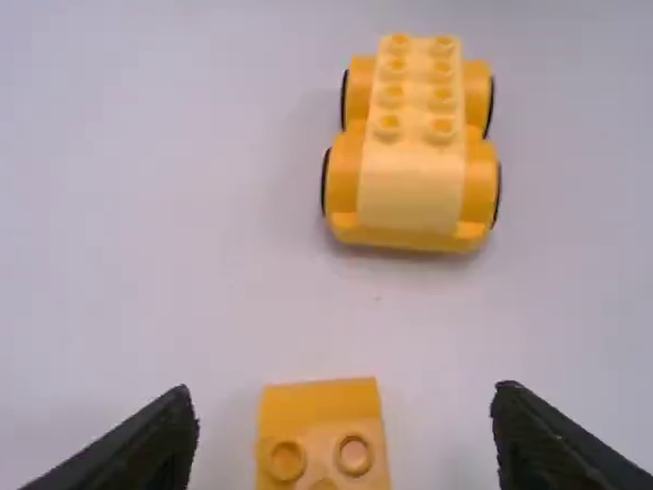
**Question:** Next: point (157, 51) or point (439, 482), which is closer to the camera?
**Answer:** point (439, 482)

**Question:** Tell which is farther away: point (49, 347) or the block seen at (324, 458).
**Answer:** point (49, 347)

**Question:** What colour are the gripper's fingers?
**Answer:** The gripper's fingers are black.

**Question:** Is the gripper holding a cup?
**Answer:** No, there is no cup in the gripper.

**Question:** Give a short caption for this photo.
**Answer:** Toy car and block near a gripper

